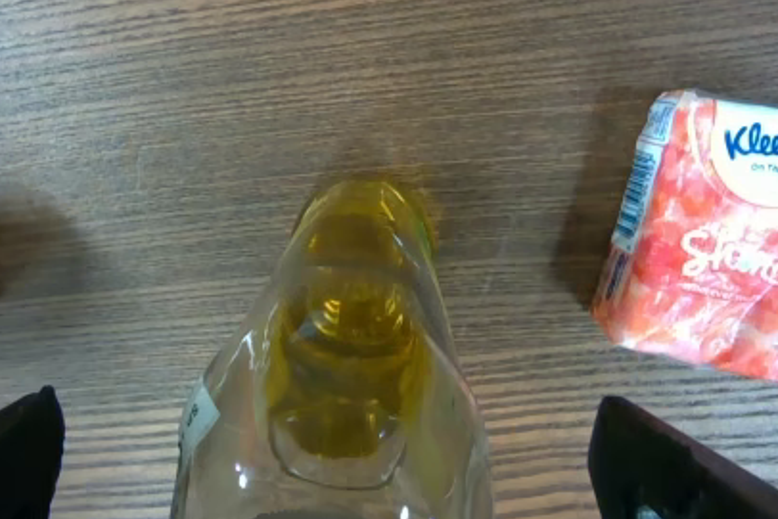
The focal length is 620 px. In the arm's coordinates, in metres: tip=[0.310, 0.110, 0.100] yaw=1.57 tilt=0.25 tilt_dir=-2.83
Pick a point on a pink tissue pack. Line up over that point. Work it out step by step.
Pink tissue pack: at (746, 238)
Where the gripper would land: (354, 240)
Error right in the picture ~ 0.107 m
Error up in the picture ~ 0.011 m
Picture right, in the arm's axes = (cos(yaw), sin(yaw)) = (cos(1.57), sin(1.57)) = (0.001, 1.000)
Picture up, in the arm's axes = (-sin(yaw), cos(yaw)) = (-1.000, 0.001)
Move = error right * picture right + error up * picture up = 0.107 * (0.001, 1.000) + 0.011 * (-1.000, 0.001) = (-0.011, 0.107) m
Target = tip + move = (0.310, 0.110) + (-0.011, 0.107) = (0.299, 0.217) m
Length of the move = sqrt((-0.011)**2 + 0.107**2) = 0.108 m
Lined up already (within 0.02 m)? 0.108 >= 0.02, so no
